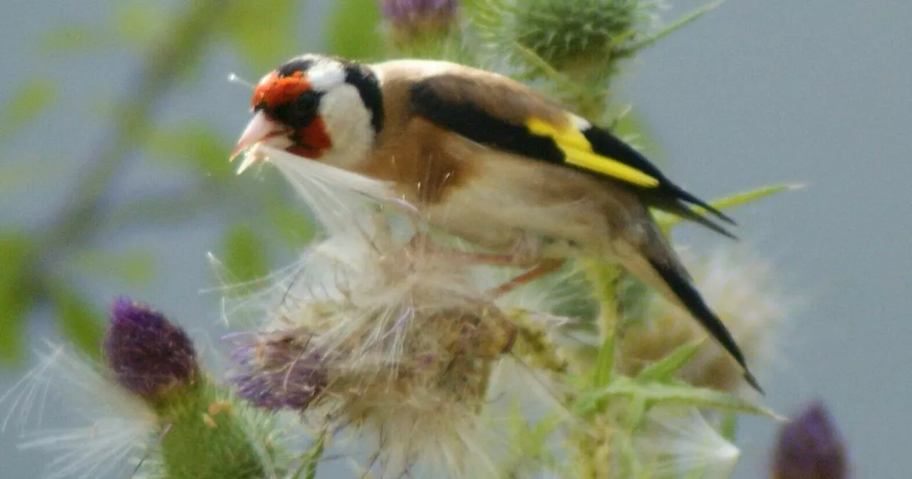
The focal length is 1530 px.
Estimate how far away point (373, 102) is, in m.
0.325
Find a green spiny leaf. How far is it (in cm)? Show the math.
Pixel: (681, 396)
Endpoints: (598, 393), (780, 418)
Size in pixels = √((780 − 598)² + (418 − 393)²) = 184 px
True size ≈ 3.5 cm
Depth = focal length × true size ÷ size in pixels = 1530 × 3.5 ÷ 184 = 29.1 cm
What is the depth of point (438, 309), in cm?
29.9
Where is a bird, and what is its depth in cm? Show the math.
Pixel: (489, 167)
Endpoints: (266, 75), (759, 386)
Size in pixels = √((759 − 266)² + (386 − 75)²) = 583 px
True size ≈ 12.3 cm
Depth = focal length × true size ÷ size in pixels = 1530 × 12.3 ÷ 583 = 32.3 cm
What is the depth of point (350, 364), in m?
0.295
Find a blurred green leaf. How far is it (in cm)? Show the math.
Pixel: (728, 204)
Endpoints: (658, 222), (803, 185)
Size in pixels = √((803 − 658)² + (222 − 185)²) = 150 px
True size ≈ 3.2 cm
Depth = focal length × true size ÷ size in pixels = 1530 × 3.2 ÷ 150 = 32.6 cm
